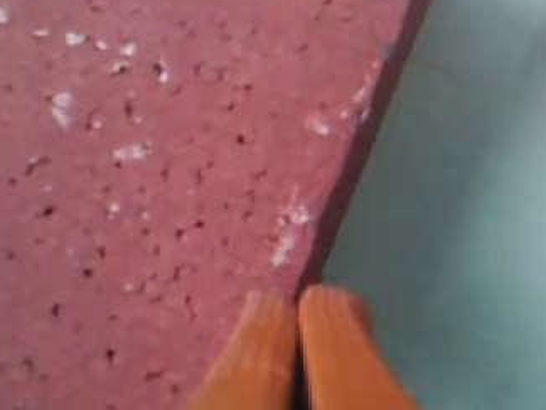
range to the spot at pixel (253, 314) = 0.108 metres
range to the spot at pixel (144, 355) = 0.134 metres
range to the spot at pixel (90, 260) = 0.135 metres
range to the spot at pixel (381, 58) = 0.128 metres
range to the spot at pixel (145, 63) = 0.133 metres
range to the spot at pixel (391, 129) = 0.175 metres
